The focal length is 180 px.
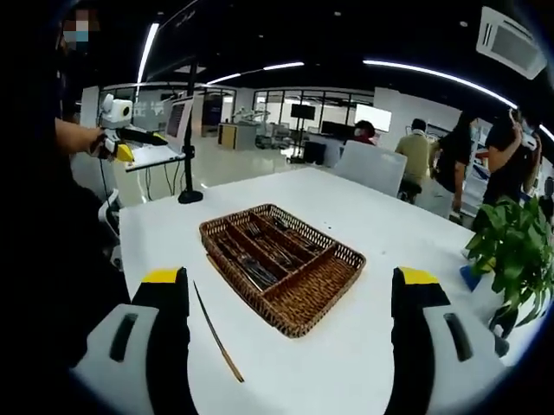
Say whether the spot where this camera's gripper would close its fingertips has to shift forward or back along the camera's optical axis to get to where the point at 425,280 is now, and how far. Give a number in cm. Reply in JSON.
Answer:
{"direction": "back", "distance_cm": 5.6}

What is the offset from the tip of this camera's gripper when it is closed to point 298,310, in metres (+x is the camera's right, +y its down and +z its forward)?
(0.010, 0.168, 0.163)

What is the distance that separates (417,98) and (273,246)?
553.0cm

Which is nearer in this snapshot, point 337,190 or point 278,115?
point 337,190

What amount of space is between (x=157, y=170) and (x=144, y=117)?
3410 mm

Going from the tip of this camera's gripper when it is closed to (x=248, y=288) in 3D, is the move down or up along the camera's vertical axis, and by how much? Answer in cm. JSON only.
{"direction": "down", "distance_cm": 11.5}

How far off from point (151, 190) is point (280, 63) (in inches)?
170.75

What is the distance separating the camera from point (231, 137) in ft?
16.806

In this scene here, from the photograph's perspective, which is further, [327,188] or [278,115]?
[278,115]

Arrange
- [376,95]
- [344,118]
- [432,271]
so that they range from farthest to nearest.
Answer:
[344,118]
[376,95]
[432,271]

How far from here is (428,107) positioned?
342.7cm

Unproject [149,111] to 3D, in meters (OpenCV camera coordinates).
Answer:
(-4.802, -2.811, 4.582)

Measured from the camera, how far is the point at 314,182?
99.9 centimetres

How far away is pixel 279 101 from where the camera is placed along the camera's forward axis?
5714 millimetres

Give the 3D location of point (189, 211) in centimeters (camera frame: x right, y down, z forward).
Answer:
(-33.6, 6.6, 56.4)

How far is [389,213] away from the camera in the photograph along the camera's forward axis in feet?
2.421

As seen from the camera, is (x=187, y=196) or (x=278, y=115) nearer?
(x=187, y=196)

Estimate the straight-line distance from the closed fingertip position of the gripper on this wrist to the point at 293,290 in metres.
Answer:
0.255

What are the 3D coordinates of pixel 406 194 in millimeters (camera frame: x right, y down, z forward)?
(1535, 34, 1991)

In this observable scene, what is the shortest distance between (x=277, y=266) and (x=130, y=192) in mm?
3065

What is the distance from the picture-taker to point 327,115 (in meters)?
5.662

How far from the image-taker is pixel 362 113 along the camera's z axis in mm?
2692

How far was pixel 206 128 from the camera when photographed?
586.7 cm

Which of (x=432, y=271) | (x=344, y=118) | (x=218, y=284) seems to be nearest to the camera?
(x=218, y=284)

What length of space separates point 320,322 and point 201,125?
6.836 meters

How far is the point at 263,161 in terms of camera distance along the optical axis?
4.499 m

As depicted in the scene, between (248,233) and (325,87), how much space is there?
241.10 inches
